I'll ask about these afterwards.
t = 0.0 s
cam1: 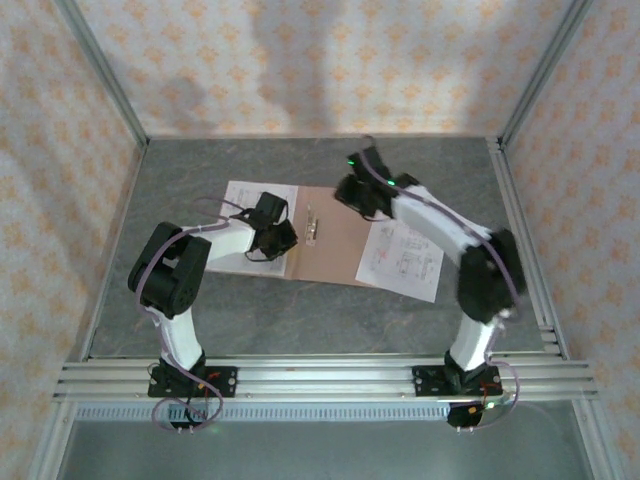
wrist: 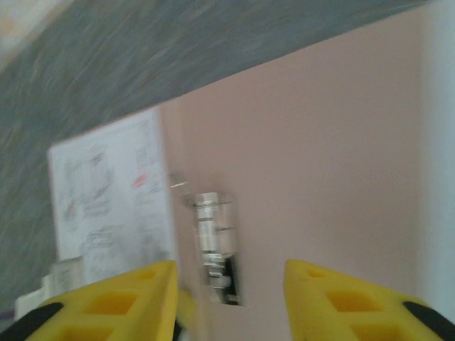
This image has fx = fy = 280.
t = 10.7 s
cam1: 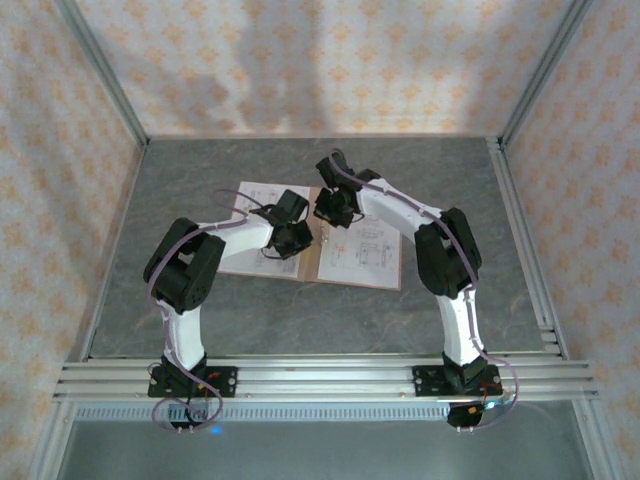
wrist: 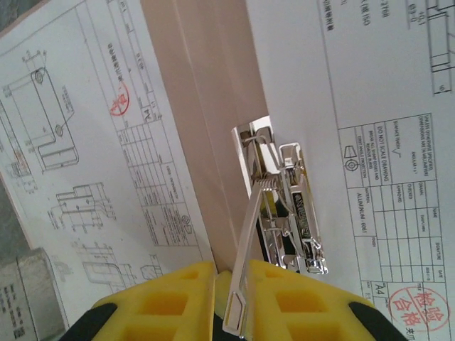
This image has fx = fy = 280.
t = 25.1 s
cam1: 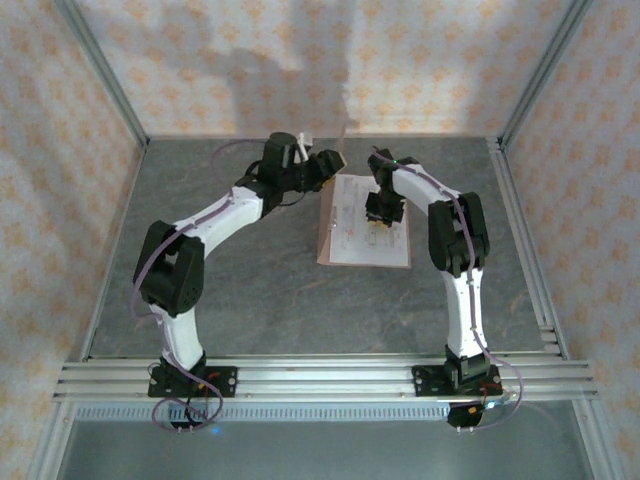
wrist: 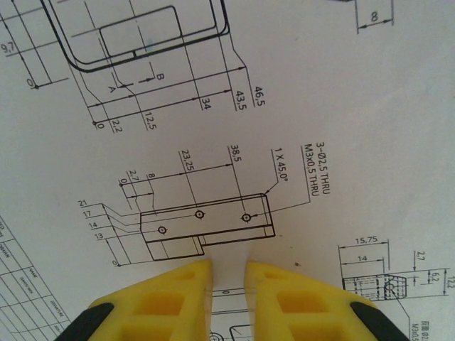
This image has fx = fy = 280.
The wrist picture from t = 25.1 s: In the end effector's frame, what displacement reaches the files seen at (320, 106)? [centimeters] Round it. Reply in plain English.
2cm to the right, 6cm up and 0cm back to reach the files seen at (320, 106).
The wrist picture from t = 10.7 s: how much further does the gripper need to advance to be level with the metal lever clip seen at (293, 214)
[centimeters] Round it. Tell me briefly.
Approximately 5cm.
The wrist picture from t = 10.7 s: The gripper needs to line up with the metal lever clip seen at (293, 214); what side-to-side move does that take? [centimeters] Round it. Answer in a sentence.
It comes to 3cm to the right.
